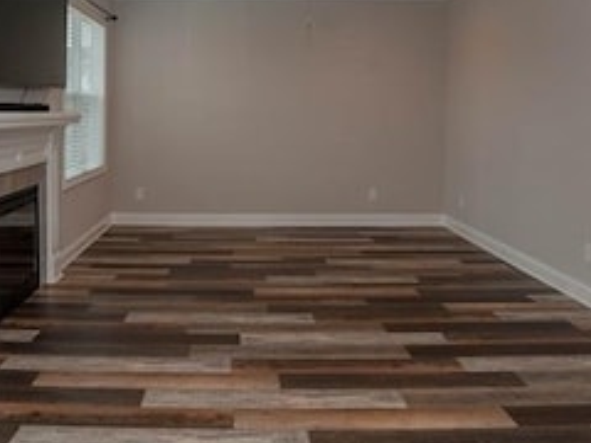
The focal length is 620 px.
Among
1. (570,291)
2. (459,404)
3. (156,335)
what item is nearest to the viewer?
(459,404)

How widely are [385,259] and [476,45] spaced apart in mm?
2485

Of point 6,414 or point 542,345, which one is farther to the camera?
point 542,345

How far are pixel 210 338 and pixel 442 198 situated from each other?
4.56 m

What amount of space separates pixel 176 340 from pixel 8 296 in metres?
1.21

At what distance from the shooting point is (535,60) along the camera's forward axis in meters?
5.38

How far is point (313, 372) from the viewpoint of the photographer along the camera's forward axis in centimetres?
350

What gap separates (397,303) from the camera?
4760mm

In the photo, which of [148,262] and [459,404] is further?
[148,262]

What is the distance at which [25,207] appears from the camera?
4.28 meters

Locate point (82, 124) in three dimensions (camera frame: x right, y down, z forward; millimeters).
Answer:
(-2205, -1006, 6056)

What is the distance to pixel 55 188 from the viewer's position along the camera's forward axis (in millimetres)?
4941

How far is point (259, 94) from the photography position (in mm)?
7223

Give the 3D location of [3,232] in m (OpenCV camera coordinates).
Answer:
(-1.91, 0.06, 3.88)

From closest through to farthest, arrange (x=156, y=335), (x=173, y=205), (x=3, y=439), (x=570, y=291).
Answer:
(x=3, y=439) < (x=156, y=335) < (x=570, y=291) < (x=173, y=205)

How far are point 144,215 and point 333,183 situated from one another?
2.30 metres

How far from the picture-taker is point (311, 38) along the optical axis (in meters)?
7.19

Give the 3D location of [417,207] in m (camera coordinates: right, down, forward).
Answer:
(1.40, -0.23, 7.76)

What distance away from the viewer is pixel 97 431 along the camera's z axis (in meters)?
2.77

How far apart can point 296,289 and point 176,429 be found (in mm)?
2293

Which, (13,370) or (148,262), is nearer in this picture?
(13,370)

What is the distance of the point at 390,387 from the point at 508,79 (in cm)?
364

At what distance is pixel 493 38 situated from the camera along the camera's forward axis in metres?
6.16
